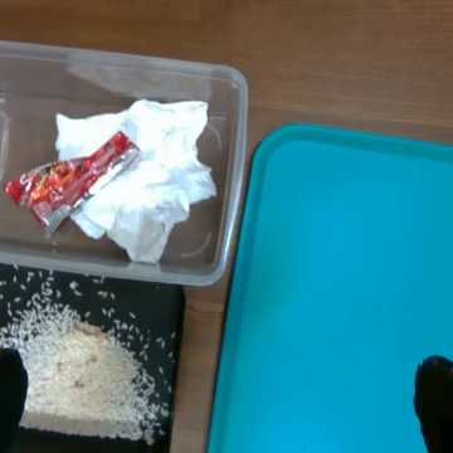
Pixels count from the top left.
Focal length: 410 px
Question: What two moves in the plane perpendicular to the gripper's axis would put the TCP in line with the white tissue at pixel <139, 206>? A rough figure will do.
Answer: 85 mm left / 90 mm down

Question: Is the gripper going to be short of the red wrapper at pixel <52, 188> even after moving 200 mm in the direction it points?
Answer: yep

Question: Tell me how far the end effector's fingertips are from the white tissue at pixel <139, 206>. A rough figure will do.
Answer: 332 mm

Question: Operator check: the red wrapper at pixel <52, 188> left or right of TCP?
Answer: left

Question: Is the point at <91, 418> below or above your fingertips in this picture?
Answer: below

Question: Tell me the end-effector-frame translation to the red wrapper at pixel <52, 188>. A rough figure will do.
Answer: 172 mm left / 72 mm down / 314 mm forward

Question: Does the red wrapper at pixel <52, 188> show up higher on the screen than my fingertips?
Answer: yep

